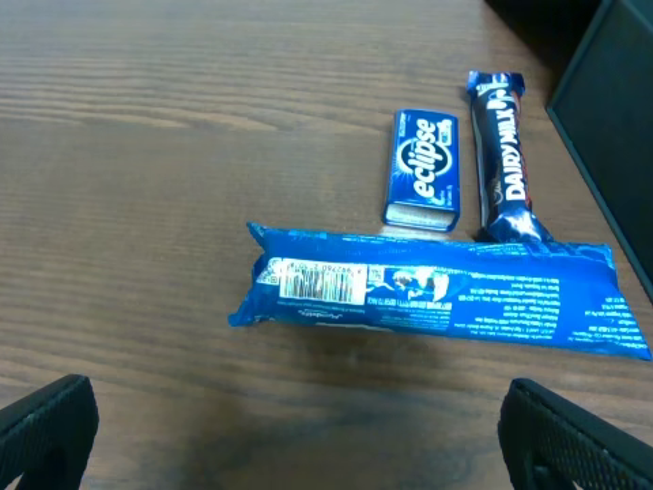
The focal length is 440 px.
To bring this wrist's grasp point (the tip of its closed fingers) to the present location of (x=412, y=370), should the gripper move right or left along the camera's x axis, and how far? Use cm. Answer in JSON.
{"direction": "right", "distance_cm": 4.8}

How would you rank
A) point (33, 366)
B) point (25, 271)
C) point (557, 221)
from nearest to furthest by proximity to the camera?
point (33, 366), point (25, 271), point (557, 221)

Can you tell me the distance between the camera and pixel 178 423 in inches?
7.42

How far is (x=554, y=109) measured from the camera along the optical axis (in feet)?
1.030

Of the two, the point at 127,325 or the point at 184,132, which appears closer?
the point at 127,325

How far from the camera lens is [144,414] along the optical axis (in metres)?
0.190

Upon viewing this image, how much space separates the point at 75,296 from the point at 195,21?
0.896ft

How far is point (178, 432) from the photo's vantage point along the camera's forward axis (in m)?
0.187

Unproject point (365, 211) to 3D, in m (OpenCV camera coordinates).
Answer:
(0.022, -0.019, 0.261)

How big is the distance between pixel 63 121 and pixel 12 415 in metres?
0.290

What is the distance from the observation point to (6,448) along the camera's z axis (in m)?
0.065

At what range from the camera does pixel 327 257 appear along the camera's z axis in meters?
0.191

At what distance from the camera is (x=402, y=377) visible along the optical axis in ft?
0.673

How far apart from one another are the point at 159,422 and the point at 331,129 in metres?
0.206

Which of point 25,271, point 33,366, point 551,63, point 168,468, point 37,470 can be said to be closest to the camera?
point 37,470

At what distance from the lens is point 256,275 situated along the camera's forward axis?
0.634ft

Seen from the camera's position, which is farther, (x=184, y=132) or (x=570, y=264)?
(x=184, y=132)

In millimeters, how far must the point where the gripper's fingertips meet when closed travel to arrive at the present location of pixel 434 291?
108

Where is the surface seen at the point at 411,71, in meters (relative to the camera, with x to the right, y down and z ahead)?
(0.064, -0.133, 0.342)

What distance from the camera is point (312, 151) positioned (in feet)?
0.947

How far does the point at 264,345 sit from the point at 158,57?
26.2cm

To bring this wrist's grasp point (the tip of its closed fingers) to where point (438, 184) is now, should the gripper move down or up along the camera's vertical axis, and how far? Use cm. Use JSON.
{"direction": "up", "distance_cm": 6.7}

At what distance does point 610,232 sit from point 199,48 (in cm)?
32.0

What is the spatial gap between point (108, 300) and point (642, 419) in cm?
25.5

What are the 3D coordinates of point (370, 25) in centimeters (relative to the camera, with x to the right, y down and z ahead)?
(3.7, -18.8, 38.1)

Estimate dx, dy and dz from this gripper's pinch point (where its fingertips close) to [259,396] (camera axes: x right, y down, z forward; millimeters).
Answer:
(-22, 34, 102)

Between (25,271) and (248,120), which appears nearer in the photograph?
(25,271)
